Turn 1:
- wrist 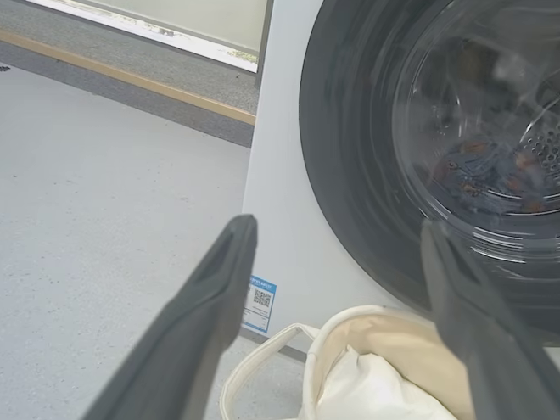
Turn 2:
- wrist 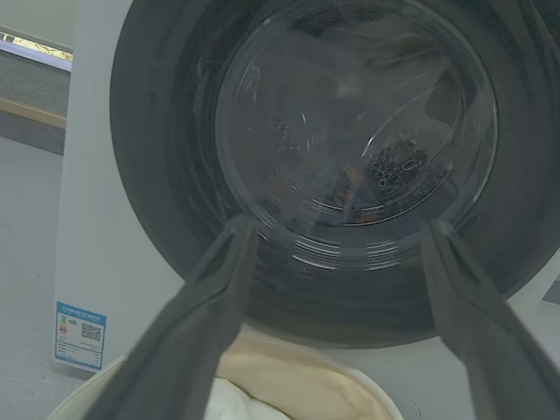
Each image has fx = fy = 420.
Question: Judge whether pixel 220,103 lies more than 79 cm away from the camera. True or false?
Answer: False.

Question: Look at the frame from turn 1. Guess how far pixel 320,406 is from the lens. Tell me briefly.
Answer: Estimated at 53.0 cm.

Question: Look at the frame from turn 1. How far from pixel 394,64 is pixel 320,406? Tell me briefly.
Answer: Estimated: 41.8 cm.

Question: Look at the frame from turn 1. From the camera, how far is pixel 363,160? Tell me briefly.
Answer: 44.2 cm, roughly.

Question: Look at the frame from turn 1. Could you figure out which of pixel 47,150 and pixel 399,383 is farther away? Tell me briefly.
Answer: Pixel 47,150 is further.

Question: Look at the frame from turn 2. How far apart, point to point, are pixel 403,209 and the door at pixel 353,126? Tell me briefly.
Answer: Around 12.1 cm.

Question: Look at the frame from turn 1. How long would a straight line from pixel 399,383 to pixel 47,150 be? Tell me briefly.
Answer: They're about 105.0 cm apart.

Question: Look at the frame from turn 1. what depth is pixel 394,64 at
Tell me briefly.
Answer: Around 40.1 cm.

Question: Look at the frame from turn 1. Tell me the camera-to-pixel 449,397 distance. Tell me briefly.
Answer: I'd estimate 54.1 cm.

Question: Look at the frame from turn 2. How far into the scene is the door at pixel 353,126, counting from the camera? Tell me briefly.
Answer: Somewhere near 45.3 cm.

